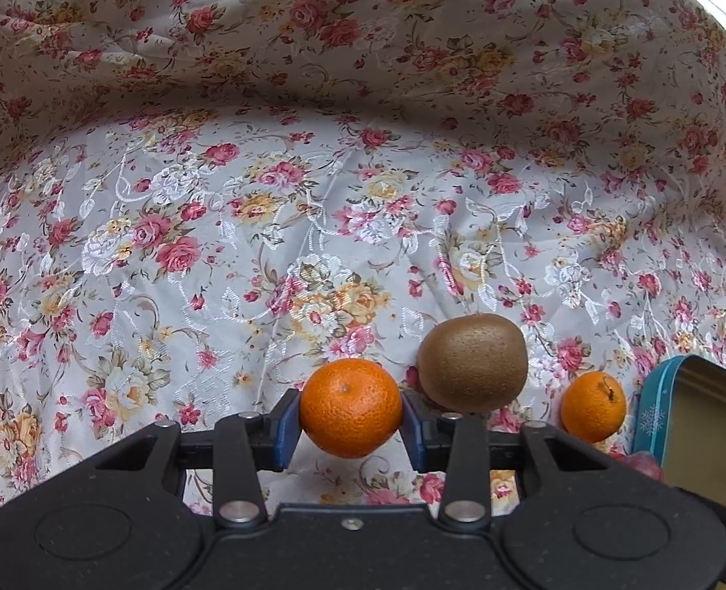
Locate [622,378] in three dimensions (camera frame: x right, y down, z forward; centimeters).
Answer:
(18.6, 5.7, 22.3)

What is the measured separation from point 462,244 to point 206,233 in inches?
6.54

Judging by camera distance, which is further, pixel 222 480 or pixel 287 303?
pixel 287 303

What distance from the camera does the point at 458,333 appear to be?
0.18 meters

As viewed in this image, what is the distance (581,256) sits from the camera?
0.824 ft

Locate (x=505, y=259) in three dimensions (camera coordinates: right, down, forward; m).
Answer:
(0.097, -0.024, 0.248)

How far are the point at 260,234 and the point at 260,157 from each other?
0.07 metres

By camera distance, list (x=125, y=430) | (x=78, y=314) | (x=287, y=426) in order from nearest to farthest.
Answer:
(x=287, y=426)
(x=125, y=430)
(x=78, y=314)

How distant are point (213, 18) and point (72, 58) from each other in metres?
0.14

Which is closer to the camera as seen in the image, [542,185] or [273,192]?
[273,192]

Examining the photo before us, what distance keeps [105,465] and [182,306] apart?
5.80 inches

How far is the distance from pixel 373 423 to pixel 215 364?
0.11 m

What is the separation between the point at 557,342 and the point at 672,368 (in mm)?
90

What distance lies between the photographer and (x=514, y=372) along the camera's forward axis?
173 mm

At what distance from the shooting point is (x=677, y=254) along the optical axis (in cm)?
29.0

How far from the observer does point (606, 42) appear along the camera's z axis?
0.20 meters

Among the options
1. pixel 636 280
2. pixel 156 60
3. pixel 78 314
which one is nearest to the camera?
pixel 78 314

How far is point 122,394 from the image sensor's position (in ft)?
0.58

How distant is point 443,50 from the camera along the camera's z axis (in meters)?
0.24

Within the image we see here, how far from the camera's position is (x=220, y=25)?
0.21 metres

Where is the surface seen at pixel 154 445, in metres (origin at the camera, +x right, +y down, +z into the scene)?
(-0.051, 0.037, 0.079)

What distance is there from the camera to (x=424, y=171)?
0.27 metres

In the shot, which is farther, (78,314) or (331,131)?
(331,131)
